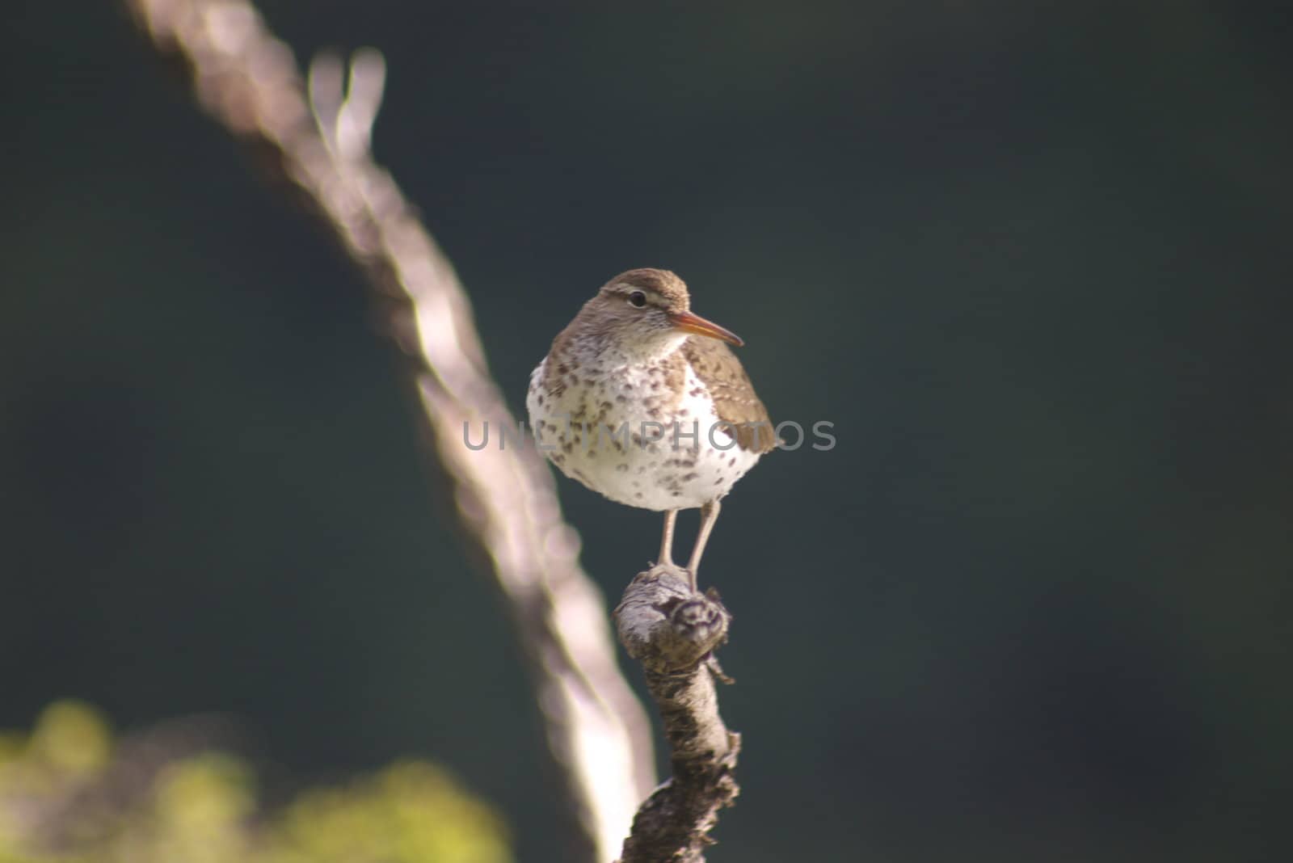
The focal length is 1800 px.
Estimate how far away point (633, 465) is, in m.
0.477
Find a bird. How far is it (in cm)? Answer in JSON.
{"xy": [650, 405], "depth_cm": 49.8}
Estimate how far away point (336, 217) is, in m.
0.515
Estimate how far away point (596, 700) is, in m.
0.566
